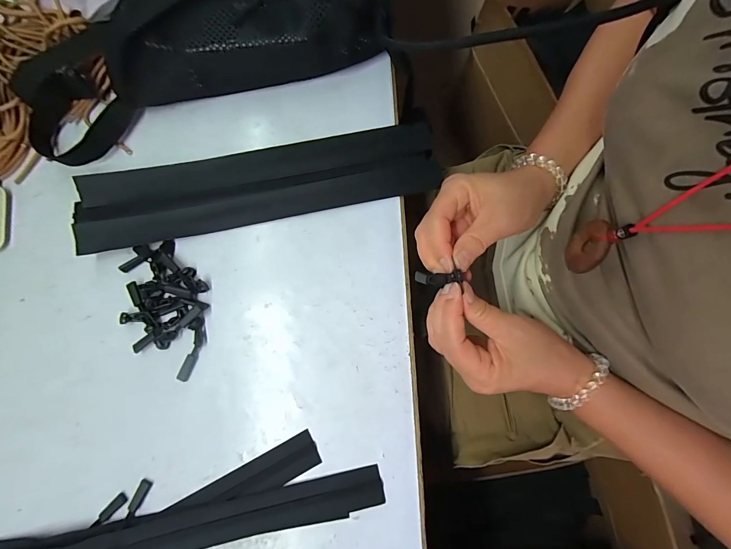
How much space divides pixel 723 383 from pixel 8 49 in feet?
2.08

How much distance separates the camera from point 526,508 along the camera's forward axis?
75.4 cm

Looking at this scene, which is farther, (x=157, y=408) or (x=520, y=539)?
(x=520, y=539)

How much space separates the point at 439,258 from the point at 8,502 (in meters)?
0.42

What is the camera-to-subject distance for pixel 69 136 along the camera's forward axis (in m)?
0.35

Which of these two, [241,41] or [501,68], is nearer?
[241,41]

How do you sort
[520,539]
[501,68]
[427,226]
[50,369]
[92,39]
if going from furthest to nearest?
[501,68] > [520,539] > [92,39] > [50,369] > [427,226]

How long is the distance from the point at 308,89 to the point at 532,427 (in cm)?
45.6

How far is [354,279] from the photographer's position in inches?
12.76

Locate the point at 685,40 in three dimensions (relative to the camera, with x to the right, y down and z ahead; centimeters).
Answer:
(16.3, -11.9, 17.1)

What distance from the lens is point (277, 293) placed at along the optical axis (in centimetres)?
32.3

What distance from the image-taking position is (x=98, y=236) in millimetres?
312

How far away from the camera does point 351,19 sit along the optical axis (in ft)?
1.00

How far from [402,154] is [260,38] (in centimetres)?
16.9

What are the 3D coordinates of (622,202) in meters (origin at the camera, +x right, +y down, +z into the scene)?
(0.157, -0.044, 0.205)

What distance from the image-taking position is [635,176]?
7.66 inches

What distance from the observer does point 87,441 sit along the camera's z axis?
0.973ft

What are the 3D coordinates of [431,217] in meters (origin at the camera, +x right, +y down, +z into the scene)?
(0.054, -0.047, 0.277)

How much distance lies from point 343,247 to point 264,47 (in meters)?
0.20

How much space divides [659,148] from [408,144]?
0.21 metres

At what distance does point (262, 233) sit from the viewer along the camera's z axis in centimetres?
33.1

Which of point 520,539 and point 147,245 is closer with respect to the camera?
point 147,245

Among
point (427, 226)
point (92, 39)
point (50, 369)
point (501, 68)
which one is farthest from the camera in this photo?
point (501, 68)
